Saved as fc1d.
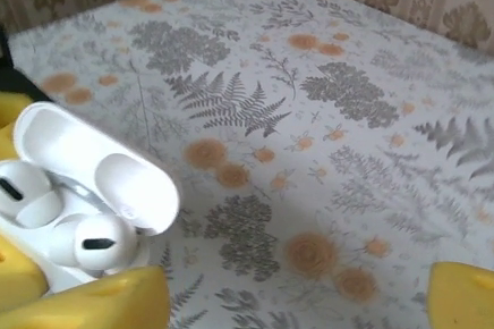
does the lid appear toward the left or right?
left
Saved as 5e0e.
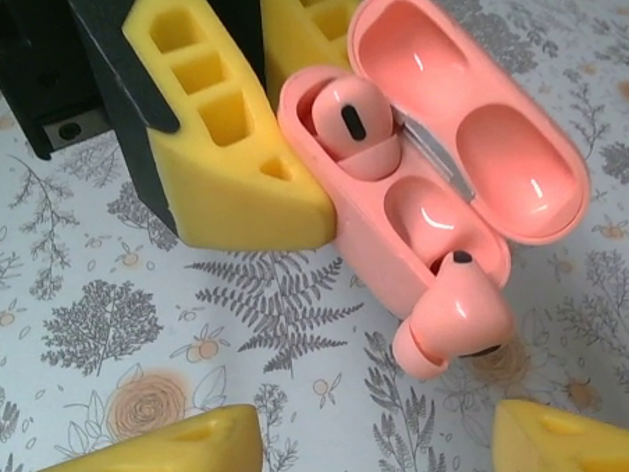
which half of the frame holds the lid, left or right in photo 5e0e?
right
